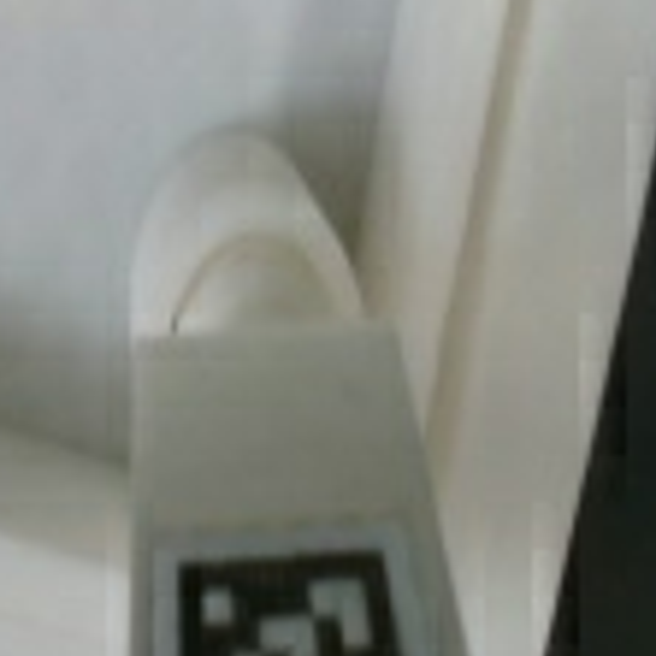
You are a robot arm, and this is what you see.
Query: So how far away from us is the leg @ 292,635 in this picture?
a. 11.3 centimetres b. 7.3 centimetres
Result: b
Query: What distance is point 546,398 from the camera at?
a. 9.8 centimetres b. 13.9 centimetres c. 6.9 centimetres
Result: b
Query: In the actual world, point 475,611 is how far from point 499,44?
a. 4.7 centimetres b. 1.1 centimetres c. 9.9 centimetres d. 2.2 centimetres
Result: a
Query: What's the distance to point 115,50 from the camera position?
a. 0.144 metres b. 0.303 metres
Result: a
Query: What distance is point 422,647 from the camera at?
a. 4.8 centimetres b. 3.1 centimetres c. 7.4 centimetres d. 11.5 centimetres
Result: c
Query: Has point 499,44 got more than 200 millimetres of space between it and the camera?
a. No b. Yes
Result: a
